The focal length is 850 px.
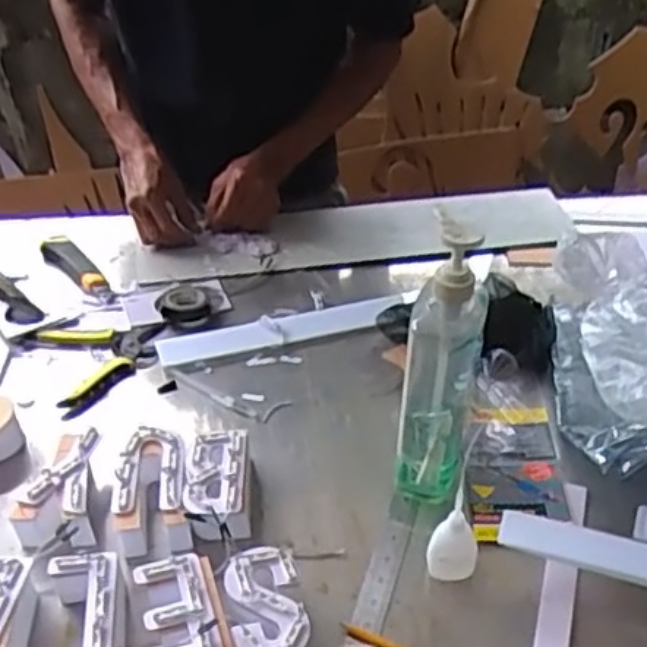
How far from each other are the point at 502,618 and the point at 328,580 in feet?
0.538

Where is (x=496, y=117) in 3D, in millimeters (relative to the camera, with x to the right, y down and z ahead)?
(394, -453, 1976)

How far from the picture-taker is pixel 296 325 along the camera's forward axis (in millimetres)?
1067

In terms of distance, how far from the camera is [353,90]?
1.294 m

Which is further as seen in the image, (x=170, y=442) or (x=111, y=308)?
(x=111, y=308)

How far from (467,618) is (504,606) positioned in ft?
0.115

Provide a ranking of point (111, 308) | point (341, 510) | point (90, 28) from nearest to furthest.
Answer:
point (341, 510) < point (111, 308) < point (90, 28)

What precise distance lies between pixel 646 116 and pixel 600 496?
1.452 meters

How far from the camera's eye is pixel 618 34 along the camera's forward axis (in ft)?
6.312

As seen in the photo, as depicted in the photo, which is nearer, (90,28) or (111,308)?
(111,308)

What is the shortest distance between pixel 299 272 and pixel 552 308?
34.0 cm

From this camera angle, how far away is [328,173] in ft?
4.737

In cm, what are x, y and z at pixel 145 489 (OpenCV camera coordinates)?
(-17.9, 16.9, 84.9)

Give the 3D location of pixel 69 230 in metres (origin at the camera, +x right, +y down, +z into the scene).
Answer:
(-0.354, -0.123, 1.238)

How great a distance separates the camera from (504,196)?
1.325 m

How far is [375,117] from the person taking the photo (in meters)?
1.938

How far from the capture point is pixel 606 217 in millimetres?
1282

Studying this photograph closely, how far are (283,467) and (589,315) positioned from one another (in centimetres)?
41.9

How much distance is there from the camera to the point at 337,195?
4.512 feet

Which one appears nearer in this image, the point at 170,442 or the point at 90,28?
the point at 170,442

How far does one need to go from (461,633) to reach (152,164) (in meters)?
0.765

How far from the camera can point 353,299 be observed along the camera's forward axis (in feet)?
3.619

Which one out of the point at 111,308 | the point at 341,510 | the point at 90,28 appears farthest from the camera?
the point at 90,28
